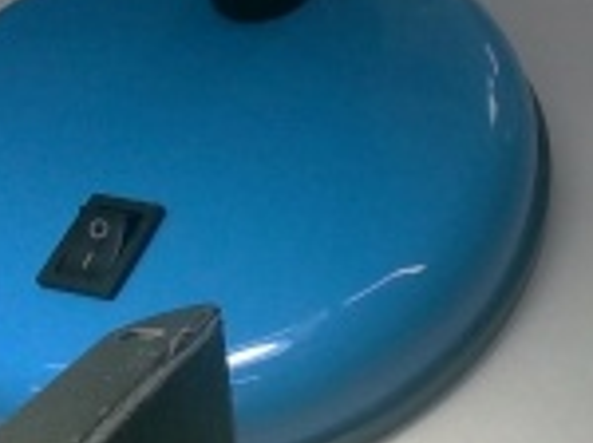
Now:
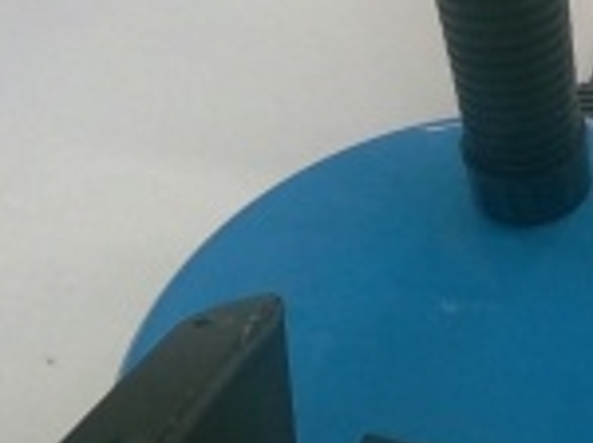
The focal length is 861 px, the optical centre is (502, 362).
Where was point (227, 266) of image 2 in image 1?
out of view
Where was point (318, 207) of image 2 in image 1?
[65, 12]
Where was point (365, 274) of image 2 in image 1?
[104, 67]
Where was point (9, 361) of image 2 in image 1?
out of view
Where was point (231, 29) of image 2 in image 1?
out of view
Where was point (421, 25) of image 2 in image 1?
out of view
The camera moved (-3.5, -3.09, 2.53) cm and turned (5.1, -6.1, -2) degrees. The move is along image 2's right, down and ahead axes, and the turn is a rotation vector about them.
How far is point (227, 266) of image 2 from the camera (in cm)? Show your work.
In image 1: out of view, so can't triangulate
Depth: about 17.1 cm
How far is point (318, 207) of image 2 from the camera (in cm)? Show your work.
In image 1: (65, 12)
Lens distortion: small
Without the rotation = (65, 12) rotated by (-5.1, 6.1, 2) degrees = (196, 100)
Disparity in x = 196 - 318 = -122 px
Pixels from centre = 196 - 502 = -306 px
Depth = (focal length * move right - pixels from centre * move ahead) / disparity = (861 * (-3.5) - (-306) * 2.53) / (-122) = (-3013.5 - (-774.18)) / (-122) = -2239.32 / (-122) = 18.4 cm
